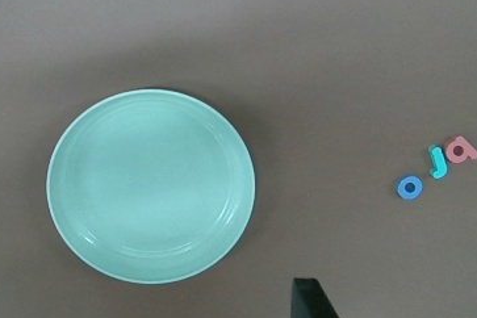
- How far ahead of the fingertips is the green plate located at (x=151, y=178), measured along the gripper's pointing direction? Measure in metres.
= 0.340
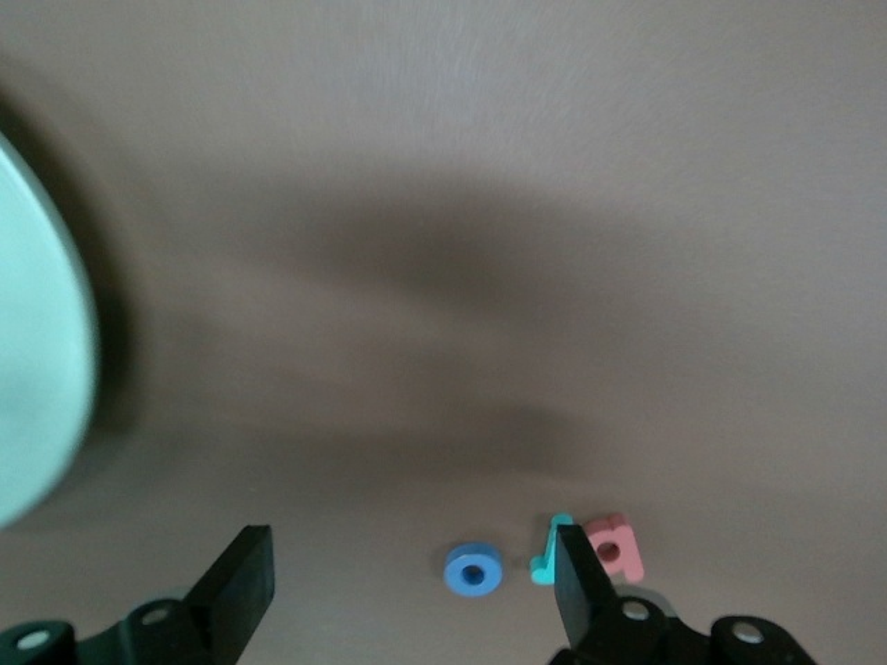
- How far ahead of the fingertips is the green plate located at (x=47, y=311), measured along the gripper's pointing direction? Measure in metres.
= 0.034
